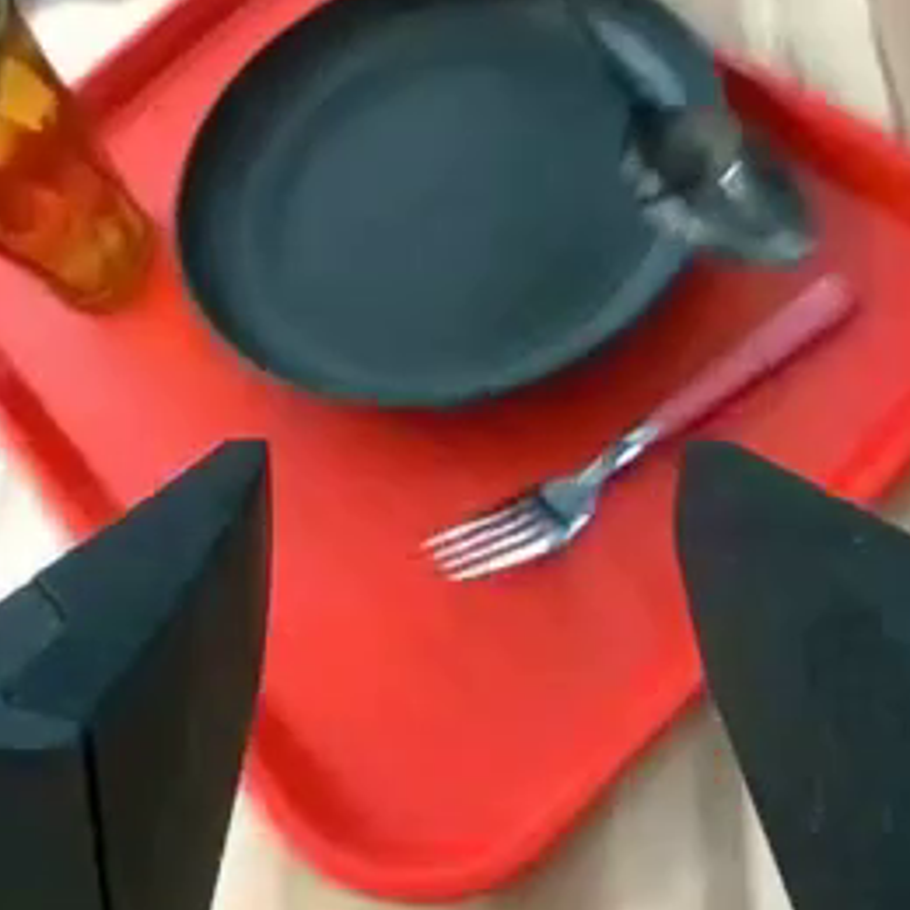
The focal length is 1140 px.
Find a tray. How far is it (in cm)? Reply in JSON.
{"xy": [467, 701], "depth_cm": 41.5}
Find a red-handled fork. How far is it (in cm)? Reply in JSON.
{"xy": [537, 519], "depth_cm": 44.0}
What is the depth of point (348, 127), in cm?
56.7
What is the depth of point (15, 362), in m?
0.57
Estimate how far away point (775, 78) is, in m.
0.49
